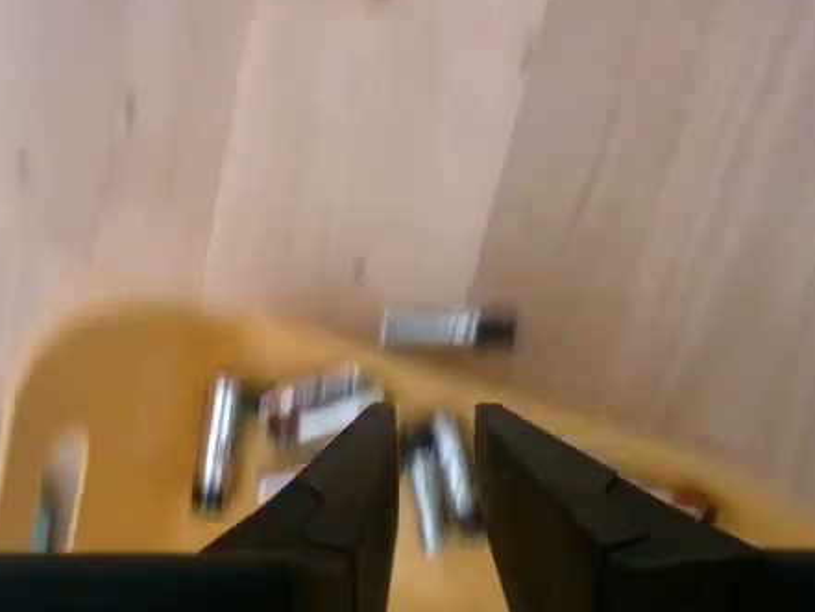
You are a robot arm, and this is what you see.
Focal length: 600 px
Suppose the yellow tray located at (119, 372) and a cup placed at the exact middle of the image trade positions. Which way does the yellow tray located at (119, 372) travel, left or right? Answer: right
With 12 o'clock as straight ahead, which is closer to the direction of the yellow tray located at (119, 372) for a viewer at the camera looking where it looks: 9 o'clock or 3 o'clock? Answer: 9 o'clock
